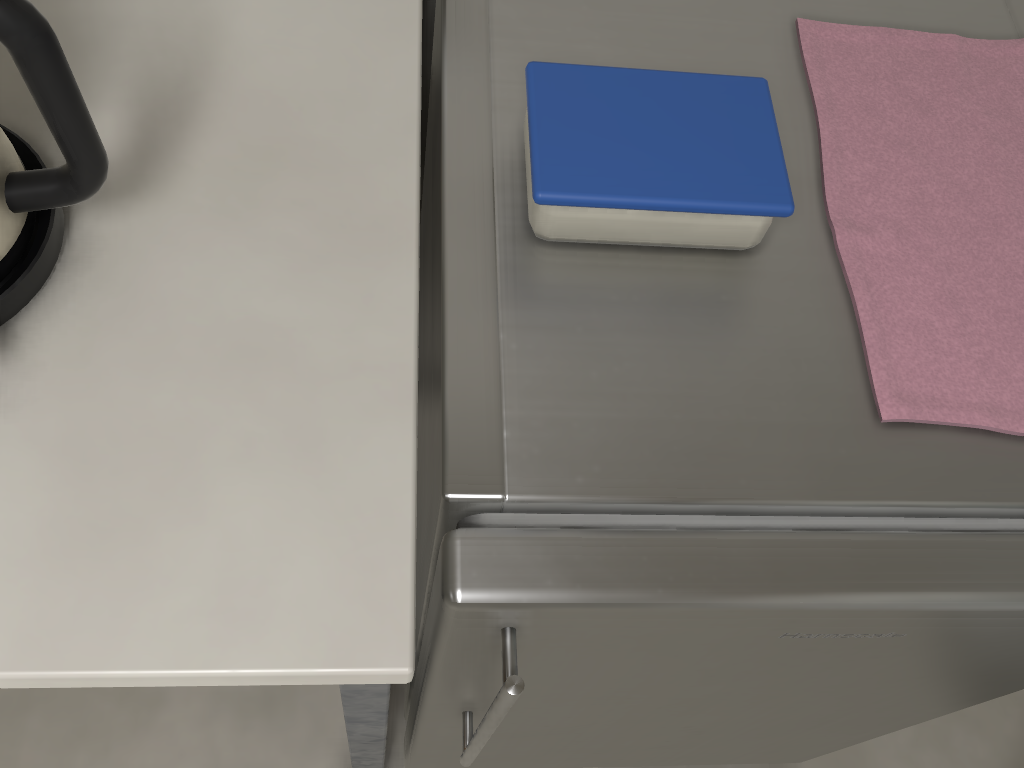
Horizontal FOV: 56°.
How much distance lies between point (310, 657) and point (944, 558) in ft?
1.289

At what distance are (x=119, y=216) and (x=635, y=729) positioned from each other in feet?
2.308

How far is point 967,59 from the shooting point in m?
0.824

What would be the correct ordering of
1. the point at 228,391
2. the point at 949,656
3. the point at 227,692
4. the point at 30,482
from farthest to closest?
the point at 227,692 > the point at 949,656 > the point at 228,391 > the point at 30,482

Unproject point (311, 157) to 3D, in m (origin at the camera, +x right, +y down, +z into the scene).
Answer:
(-0.141, -0.159, 0.678)

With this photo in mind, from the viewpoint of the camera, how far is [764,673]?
0.759 m

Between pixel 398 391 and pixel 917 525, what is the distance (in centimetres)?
34.8

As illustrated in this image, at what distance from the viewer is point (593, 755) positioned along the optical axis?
1.169 metres

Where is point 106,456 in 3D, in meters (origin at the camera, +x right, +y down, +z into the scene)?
(-0.234, 0.042, 0.557)

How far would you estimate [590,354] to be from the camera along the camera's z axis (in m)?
0.643

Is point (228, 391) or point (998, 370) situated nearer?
point (228, 391)

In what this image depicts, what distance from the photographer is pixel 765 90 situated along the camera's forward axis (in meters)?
0.692

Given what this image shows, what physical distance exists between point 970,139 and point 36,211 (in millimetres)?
695

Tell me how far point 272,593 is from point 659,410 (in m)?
0.266

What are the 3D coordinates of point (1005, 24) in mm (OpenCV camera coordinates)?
(439, -320, 859)

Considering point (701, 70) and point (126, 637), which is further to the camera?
point (701, 70)

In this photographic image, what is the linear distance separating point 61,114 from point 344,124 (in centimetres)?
22.9

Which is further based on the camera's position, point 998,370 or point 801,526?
point 998,370

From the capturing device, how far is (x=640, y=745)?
110.5 cm

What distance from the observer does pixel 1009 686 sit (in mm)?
851

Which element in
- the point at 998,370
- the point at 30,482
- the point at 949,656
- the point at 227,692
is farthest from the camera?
the point at 227,692

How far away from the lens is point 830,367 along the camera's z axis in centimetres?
66.2

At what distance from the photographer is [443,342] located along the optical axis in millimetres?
635
